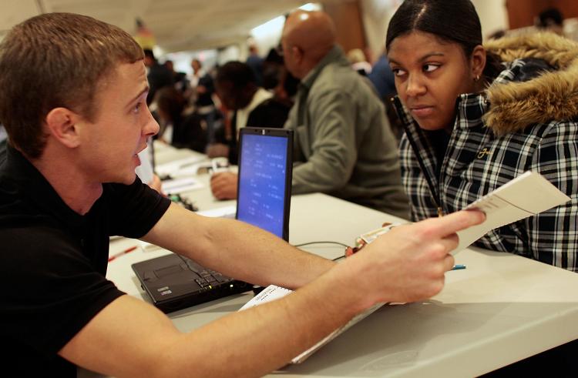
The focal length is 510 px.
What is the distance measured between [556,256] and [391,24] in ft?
2.47

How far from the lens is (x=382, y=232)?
1290 millimetres

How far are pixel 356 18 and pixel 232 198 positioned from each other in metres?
9.67

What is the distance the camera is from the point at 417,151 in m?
1.53

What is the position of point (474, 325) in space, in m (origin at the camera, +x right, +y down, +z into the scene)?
(0.32, 0.24, 0.88)

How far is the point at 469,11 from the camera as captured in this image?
1.38 metres

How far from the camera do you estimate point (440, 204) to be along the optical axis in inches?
58.1

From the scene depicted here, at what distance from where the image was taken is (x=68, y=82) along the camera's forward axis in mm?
794

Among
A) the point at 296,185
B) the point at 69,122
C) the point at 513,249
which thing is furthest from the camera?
the point at 296,185

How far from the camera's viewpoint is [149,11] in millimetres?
9086

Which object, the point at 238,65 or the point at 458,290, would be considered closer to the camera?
the point at 458,290

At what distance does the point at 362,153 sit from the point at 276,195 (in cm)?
100

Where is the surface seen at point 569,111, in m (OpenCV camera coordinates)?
(0.63, -0.17, 1.14)

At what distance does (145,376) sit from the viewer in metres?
0.73

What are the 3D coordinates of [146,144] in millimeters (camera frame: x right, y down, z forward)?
(-270, -84, 968)

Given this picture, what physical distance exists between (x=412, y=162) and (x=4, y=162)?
3.85ft

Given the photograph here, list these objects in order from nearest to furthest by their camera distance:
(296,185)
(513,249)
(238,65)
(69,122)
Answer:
(69,122)
(513,249)
(296,185)
(238,65)

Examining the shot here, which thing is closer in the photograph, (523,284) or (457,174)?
(523,284)

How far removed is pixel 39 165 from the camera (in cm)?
86

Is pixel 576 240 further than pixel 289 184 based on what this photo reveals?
No

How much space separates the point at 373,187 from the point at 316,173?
0.35 m

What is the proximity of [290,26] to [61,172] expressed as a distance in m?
1.87

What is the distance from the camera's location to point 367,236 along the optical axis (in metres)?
1.30
